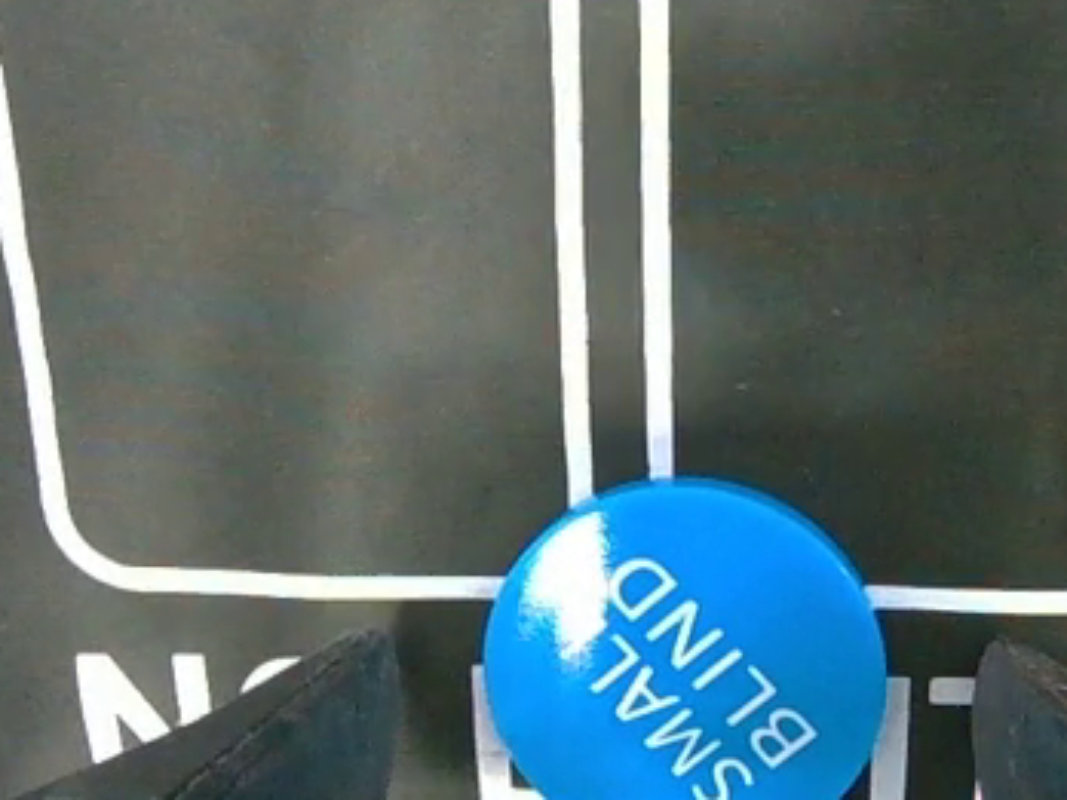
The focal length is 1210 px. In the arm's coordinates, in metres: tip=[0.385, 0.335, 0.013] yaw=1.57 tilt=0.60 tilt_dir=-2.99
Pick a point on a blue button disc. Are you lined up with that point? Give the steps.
Blue button disc: at (685, 654)
Spot straight below the gripper: (684, 665)
Error right in the picture ≈ 0.001 m
Error up in the picture ≈ 0.003 m
Picture right, in the arm's axes = (cos(yaw), sin(yaw)) = (cos(1.57), sin(1.57)) = (0.001, 1.000)
Picture up, in the arm's axes = (-sin(yaw), cos(yaw)) = (-1.000, 0.001)
Move = error right × picture right + error up × picture up = 0.001 × (0.001, 1.000) + 0.003 × (-1.000, 0.001) = (-0.003, 0.001) m
Goal = tip + move = (0.385, 0.335) + (-0.003, 0.001) = (0.382, 0.336) m
Distance to move = √((-0.003)² + 0.001²) = 0.003 m
Lined up (within 0.02 m)? 0.003 < 0.02, so yes
